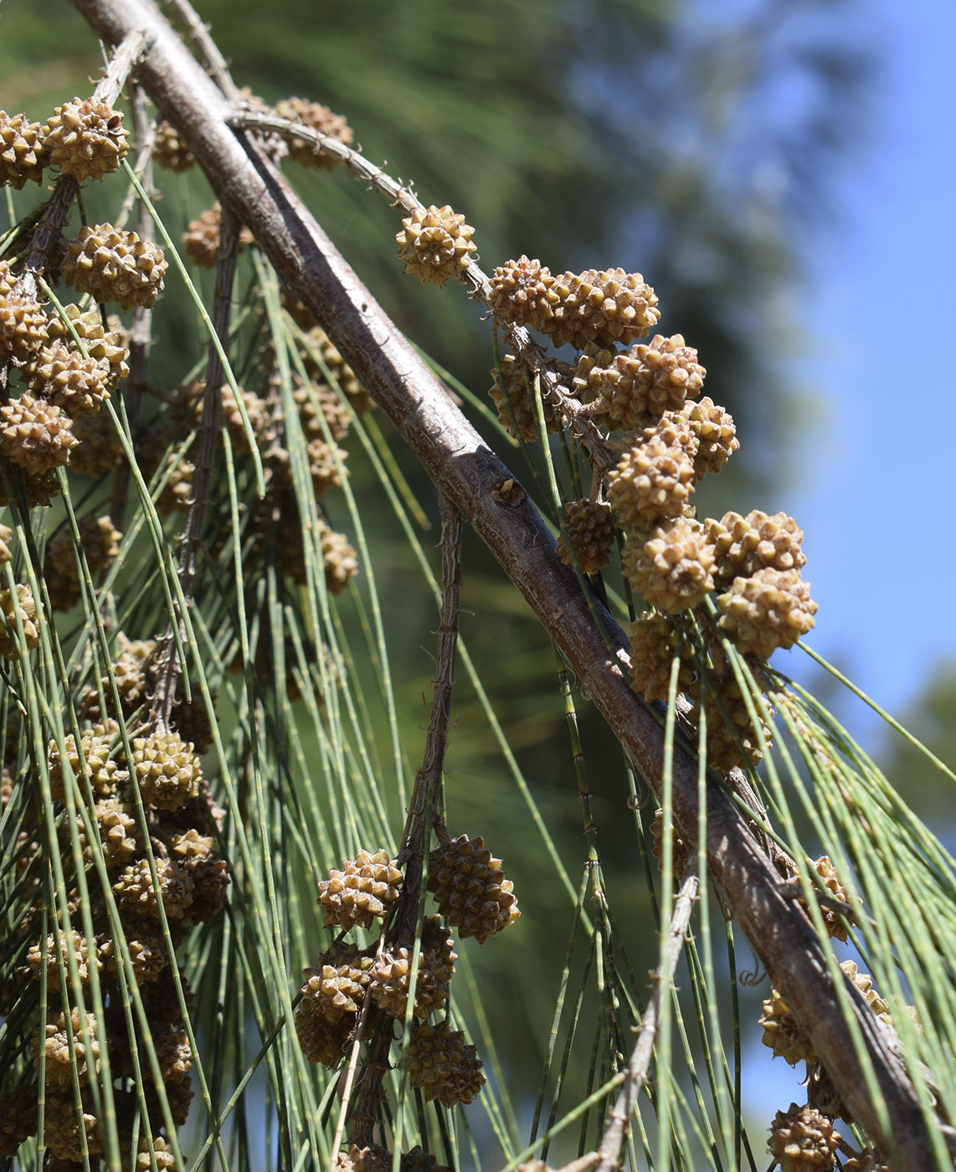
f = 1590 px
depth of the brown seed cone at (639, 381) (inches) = 9.0
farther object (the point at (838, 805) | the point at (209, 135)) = point at (209, 135)
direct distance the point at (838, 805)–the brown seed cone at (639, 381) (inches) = 2.6
